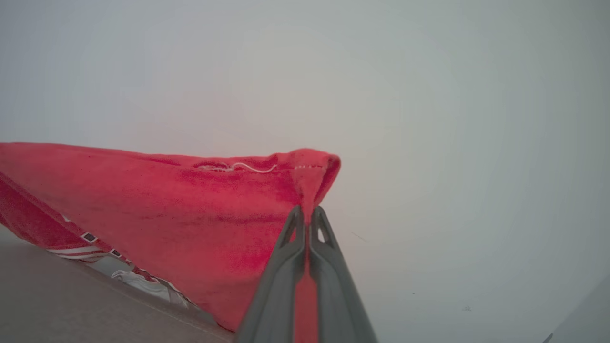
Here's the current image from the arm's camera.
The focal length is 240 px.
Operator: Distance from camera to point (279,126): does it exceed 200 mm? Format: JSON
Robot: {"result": true}
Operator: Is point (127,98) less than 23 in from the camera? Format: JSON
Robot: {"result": true}
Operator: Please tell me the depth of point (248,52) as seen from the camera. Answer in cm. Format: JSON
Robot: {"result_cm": 22.6}
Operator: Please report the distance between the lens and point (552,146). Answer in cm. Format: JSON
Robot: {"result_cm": 18.7}
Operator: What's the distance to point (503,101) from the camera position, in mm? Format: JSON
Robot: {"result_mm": 185}
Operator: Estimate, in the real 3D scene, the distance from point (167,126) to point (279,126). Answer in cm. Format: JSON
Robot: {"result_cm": 15.1}
